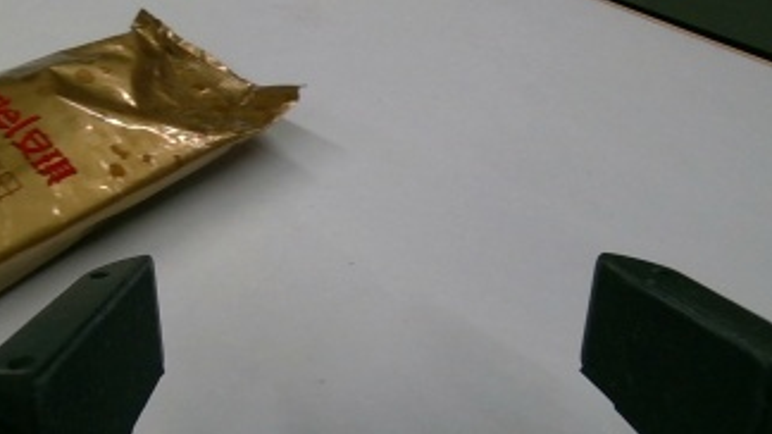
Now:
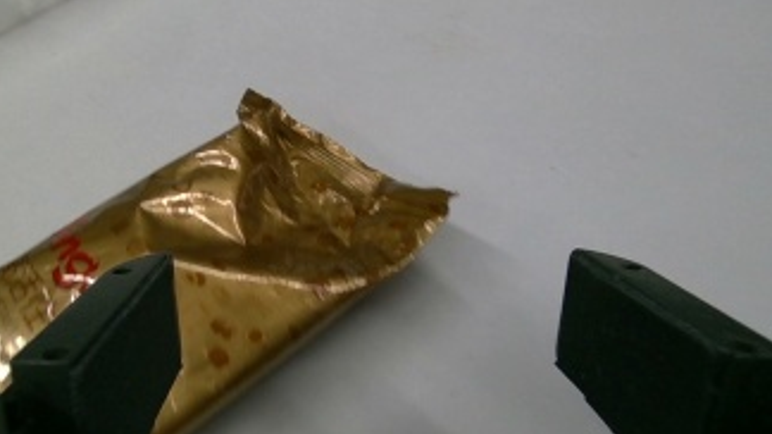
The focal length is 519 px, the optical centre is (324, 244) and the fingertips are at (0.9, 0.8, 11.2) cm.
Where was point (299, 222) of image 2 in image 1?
[181, 105]
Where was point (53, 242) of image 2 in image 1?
out of view
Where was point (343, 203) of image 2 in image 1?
[219, 97]
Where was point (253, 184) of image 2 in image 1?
[145, 73]
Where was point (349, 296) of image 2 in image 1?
[223, 143]
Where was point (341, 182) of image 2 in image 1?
[217, 85]
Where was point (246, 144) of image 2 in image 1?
[140, 43]
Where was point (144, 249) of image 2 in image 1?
[52, 94]
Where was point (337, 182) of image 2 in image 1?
[214, 85]
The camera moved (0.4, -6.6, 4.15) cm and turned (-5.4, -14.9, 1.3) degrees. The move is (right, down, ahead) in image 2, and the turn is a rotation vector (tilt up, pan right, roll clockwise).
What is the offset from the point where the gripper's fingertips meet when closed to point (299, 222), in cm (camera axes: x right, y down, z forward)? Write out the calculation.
Match in image 1: (181, 105)
Lens distortion: small
Corrected for the turn = (181, 105) rotated by (5.4, 14.9, -1.3) degrees = (314, 59)
Disparity in y = 59 - 222 = -163 px
Pixels from centre = 59 - 244 = -185 px
Depth = (focal length · move down - pixels from centre · move ahead) / disparity = (519 · (-6.6) - (-185) · 4.15) / (-163) = (-3425.4 - (-767.75)) / (-163) = -2657.65 / (-163) = 16.3 cm
Right of the camera = (x - centre x) · depth / focal length = (299 - 324) · 16.3 / 519 = -0.8 cm
Down from the camera = (y - centre y) · depth / focal length = (222 - 244) · 16.3 / 519 = -0.7 cm
Offset = (right, down, depth) - fingertips = (-0.8, -0.7, 16.3) - (0.9, 0.8, 11.2) = (-1.7, -1.5, 5.1) cm
Between the fingers? no
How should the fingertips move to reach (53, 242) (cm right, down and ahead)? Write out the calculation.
Match in image 1: out of view, so can't triangulate
Depth by eye ≈ 14.6 cm
Right of the camera = (x - centre x) · depth / focal length = (53 - 324) · 14.6 / 519 = -7.6 cm
Down from the camera = (y - centre y) · depth / focal length = (242 - 244) · 14.6 / 519 = -0.1 cm
Offset = (right, down, depth) - fingertips = (-7.6, -0.1, 14.6) - (0.9, 0.8, 11.2) = (-8.5, -0.9, 3.4) cm
Between the fingers? no
